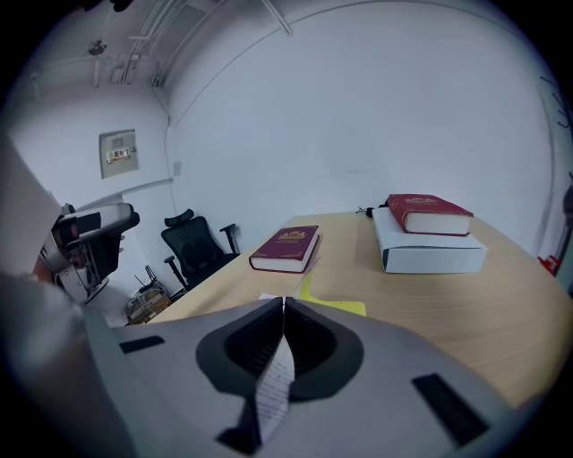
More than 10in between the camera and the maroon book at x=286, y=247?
yes
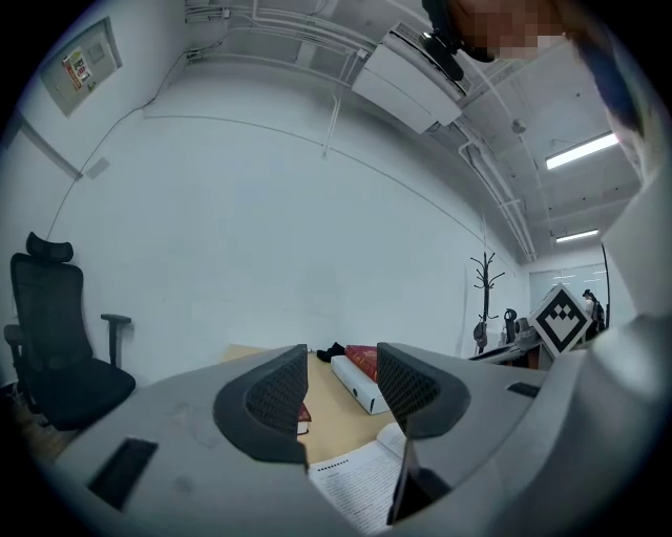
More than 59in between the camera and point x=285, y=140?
no
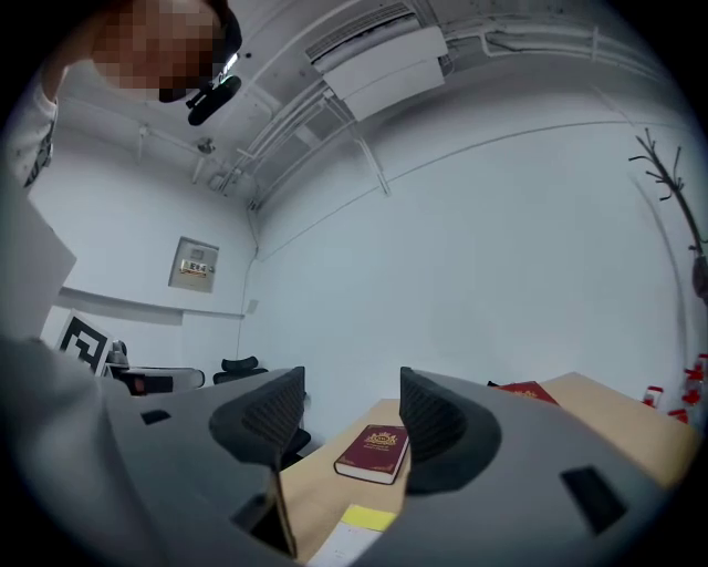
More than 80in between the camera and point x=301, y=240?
no
